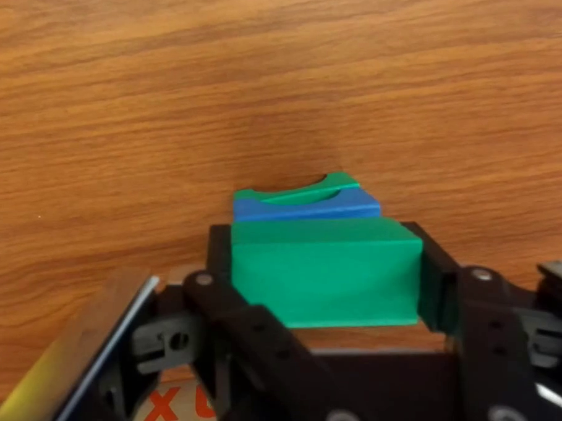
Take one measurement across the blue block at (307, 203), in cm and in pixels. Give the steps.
Real span ≈ 6.2 cm
Endpoints: (234, 206), (377, 201)
Apparent span = √((377 − 234)² + (206 − 201)²) = 143 px
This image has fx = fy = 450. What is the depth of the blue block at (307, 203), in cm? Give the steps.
Distance from the camera = focal length × real span / apparent span = 450 × 6.2 / 143 = 19.5 cm
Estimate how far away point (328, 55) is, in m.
0.223
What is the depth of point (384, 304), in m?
0.145
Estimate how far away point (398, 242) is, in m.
0.141
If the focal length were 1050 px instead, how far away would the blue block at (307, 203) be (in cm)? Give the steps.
Distance from the camera = focal length × real span / apparent span = 1050 × 6.2 / 143 = 45.5 cm
